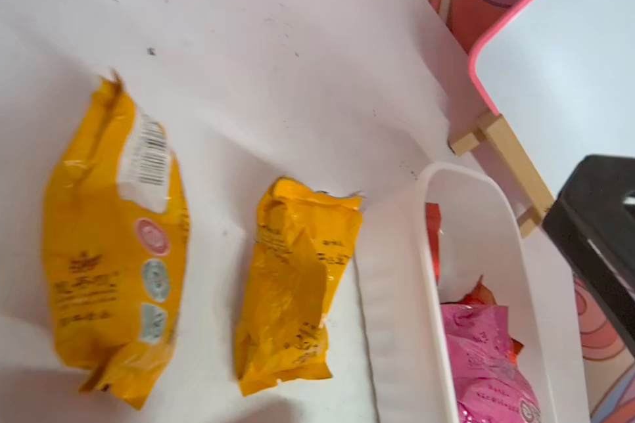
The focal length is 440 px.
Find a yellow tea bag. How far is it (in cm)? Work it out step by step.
Position in the image: (307, 222)
Opposite edges: (276, 383), (314, 192)
Size in pixels = sqrt((314 - 276)**2 + (383 - 192)**2) = 195 px
Real size ~ 9.2 cm
Depth = focal length * real size / size in pixels = 440 * 9.2 / 195 = 20.8 cm
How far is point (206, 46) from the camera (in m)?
0.256
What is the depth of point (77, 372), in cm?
17.4
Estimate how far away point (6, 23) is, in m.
0.181
